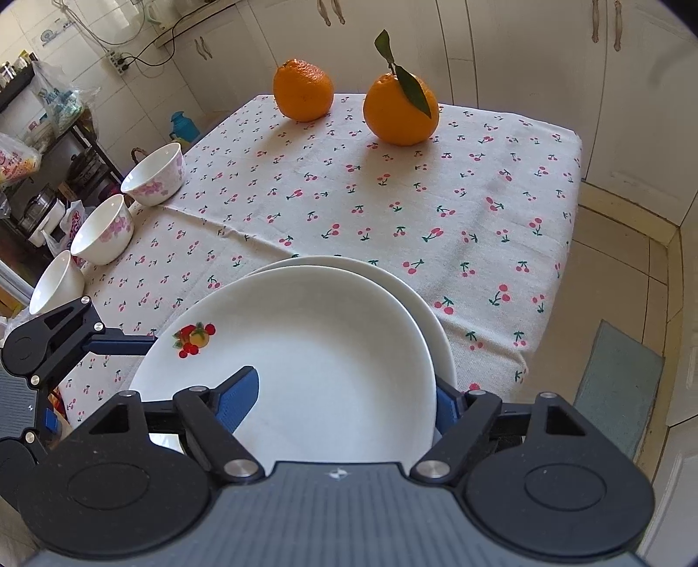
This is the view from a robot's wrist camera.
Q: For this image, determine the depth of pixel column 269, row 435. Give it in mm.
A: Approx. 147 mm
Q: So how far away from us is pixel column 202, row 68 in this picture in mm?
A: Approx. 1316 mm
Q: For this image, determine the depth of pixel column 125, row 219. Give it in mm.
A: Approx. 358 mm
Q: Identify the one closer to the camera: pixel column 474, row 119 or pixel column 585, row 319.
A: Pixel column 474, row 119
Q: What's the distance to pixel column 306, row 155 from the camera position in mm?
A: Approx. 347 mm
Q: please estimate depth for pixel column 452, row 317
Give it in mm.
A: Approx. 203 mm
